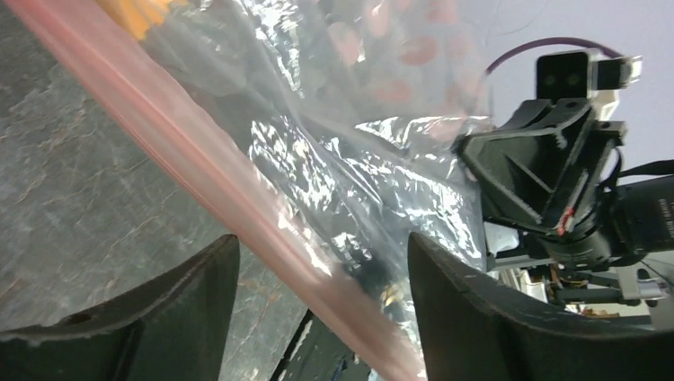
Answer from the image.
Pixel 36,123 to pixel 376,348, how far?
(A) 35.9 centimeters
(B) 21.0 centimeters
B
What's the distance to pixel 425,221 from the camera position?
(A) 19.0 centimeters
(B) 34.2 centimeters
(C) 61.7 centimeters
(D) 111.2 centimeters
A
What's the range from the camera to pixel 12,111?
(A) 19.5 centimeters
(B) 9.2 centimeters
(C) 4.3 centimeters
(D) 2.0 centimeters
A
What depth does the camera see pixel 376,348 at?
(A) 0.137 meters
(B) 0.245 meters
A
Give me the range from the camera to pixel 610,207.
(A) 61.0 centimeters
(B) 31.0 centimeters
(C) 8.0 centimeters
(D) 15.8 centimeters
B
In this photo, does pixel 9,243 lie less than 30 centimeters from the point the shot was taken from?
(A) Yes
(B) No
A
